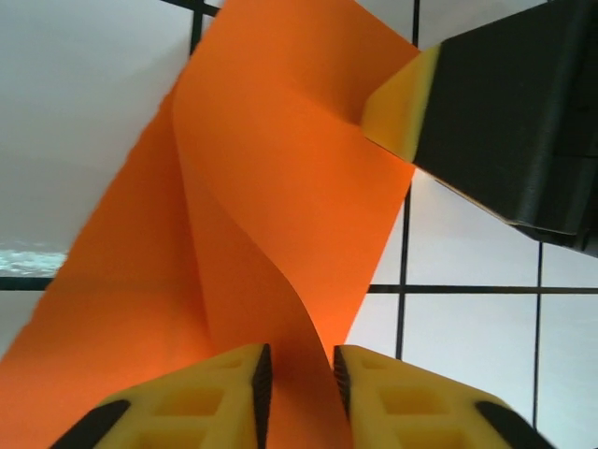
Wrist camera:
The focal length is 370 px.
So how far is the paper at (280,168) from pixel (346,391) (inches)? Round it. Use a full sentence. The vector from the paper at (280,168) to pixel (346,391) has a length of 3 in.
